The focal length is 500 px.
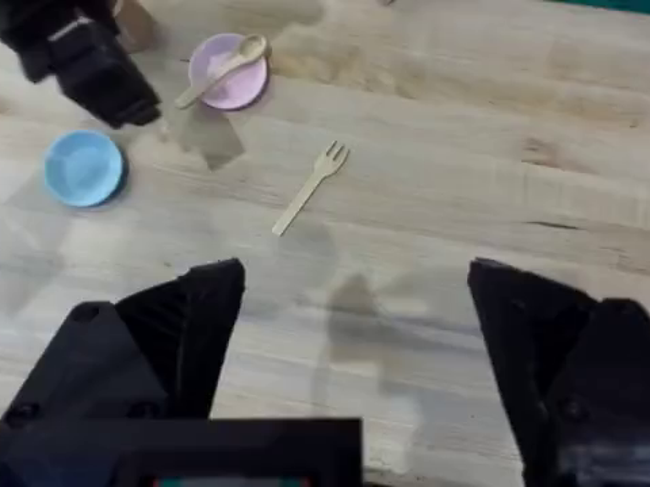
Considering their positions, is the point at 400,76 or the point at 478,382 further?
the point at 400,76

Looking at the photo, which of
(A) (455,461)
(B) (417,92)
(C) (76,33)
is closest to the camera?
(C) (76,33)

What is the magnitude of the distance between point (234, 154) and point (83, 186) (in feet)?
0.509

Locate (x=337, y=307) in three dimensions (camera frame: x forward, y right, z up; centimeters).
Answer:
(48.7, 1.3, -6.3)

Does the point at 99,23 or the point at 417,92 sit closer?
the point at 99,23

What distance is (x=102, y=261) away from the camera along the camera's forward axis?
0.510 m

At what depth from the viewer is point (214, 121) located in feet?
1.682

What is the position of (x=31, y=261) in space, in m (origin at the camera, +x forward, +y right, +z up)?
(0.515, -0.294, -0.018)

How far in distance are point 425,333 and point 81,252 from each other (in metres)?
0.352

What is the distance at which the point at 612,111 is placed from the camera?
1.579 feet

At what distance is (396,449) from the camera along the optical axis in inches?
18.54

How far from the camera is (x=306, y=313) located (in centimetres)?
48.9

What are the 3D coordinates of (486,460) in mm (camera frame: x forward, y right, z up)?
(463, 153, -206)

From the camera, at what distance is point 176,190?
51.0cm

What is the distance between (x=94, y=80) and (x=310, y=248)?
243mm

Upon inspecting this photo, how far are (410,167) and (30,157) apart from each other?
0.389 meters

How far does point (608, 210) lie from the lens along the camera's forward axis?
1.554ft

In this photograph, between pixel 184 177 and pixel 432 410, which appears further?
pixel 184 177

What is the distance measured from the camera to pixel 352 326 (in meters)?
0.484

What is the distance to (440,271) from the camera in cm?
48.1

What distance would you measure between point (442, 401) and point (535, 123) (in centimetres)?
29.0

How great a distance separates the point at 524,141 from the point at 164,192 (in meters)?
0.367

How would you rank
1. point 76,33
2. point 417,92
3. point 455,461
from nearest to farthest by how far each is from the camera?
point 76,33 < point 455,461 < point 417,92
